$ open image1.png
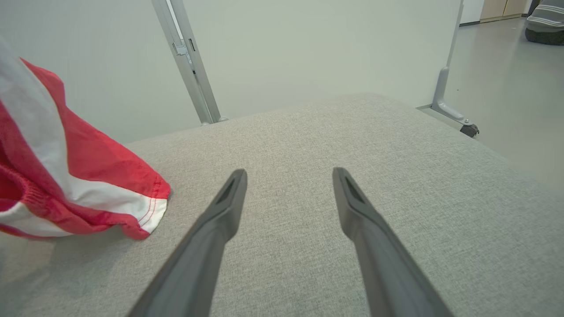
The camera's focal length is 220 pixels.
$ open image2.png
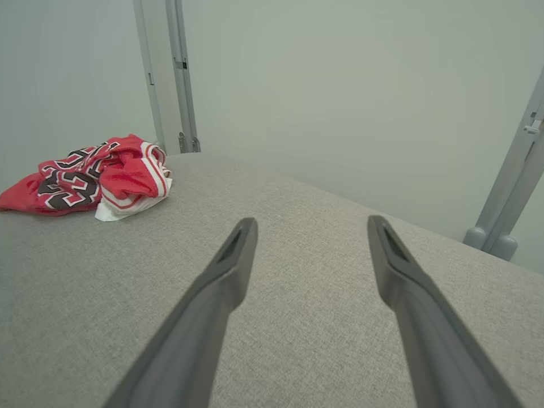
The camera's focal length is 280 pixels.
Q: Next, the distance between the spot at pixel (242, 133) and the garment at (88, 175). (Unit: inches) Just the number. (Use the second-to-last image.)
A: 8.9
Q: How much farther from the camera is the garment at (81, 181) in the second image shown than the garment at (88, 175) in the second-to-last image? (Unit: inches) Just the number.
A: 6.7
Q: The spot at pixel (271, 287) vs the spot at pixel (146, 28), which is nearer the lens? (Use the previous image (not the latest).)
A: spot at pixel (271, 287)
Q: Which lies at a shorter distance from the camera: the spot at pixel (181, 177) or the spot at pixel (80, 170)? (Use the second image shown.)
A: spot at pixel (80, 170)
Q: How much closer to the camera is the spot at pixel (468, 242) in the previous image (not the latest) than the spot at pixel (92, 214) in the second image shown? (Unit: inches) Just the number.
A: 7.8
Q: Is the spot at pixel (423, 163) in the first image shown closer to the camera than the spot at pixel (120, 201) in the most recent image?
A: yes
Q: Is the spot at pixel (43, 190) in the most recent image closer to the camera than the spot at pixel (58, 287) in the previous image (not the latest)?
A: no
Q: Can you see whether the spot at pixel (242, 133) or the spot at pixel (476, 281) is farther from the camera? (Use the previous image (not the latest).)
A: spot at pixel (242, 133)
